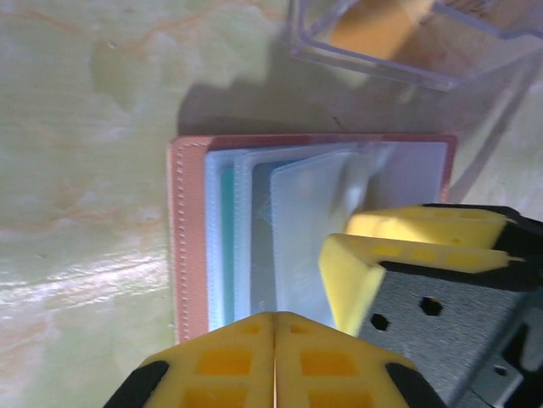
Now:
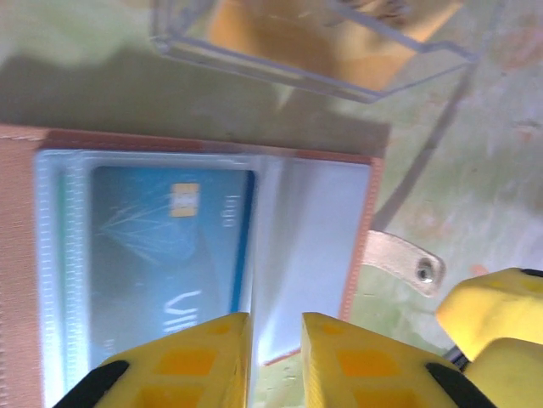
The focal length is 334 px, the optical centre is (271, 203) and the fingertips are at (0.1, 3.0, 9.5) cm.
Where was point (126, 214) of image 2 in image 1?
[272, 199]
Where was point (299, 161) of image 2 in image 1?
[390, 143]
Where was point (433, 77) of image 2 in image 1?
[507, 64]
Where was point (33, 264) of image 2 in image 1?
[204, 236]
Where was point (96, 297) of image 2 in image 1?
[253, 268]
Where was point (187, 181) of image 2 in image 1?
[309, 169]
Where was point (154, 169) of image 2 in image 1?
[289, 162]
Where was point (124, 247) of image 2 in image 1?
[270, 226]
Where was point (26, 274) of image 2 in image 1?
[200, 244]
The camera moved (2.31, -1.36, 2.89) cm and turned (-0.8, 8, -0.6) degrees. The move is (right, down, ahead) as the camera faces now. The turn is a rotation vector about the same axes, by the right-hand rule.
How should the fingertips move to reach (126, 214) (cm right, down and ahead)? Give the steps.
Match in image 1: (272, 199)
Lens distortion: small
With the camera's turn undone = (272, 199) rotated by (0.8, -8, 0.6) degrees = (225, 194)
Parallax in x = 225 - 126 = 99 px
Pixels from centre = 225 - 271 = -46 px
Depth = (focal length * move right - pixels from centre * move ahead) / parallax = (334 * 2.31 - (-46) * 2.89) / 99 = (771.54 - (-132.94)) / 99 = 904.48 / 99 = 9.1 cm
Right of the camera = (x - centre x) * depth / focal length = (126 - 271) * 9.1 / 334 = -4.0 cm
Down from the camera = (y - centre y) * depth / focal length = (214 - 203) * 9.1 / 334 = 0.3 cm
Offset = (right, down, depth) - fingertips = (-4.0, 0.3, 9.1) - (0.1, 3.0, 9.5) = (-4.1, -2.7, -0.4) cm
Between the fingers? no
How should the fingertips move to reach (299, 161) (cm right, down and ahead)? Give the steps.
Match in image 1: (390, 143)
Lens distortion: small
With the camera's turn undone = (390, 143) rotated by (0.8, -8, 0.6) degrees = (340, 142)
Parallax in x = 340 - 299 = 41 px
Pixels from centre = 340 - 271 = 69 px
Depth = (focal length * move right - pixels from centre * move ahead) / parallax = (334 * 2.31 - 69 * 2.89) / 41 = (771.54 - 199.41) / 41 = 572.13 / 41 = 14.0 cm
Right of the camera = (x - centre x) * depth / focal length = (299 - 271) * 14.0 / 334 = 1.2 cm
Down from the camera = (y - centre y) * depth / focal length = (161 - 203) * 14.0 / 334 = -1.8 cm
Offset = (right, down, depth) - fingertips = (1.2, -1.8, 14.0) - (0.1, 3.0, 9.5) = (1.1, -4.8, 4.5) cm
Between the fingers? no
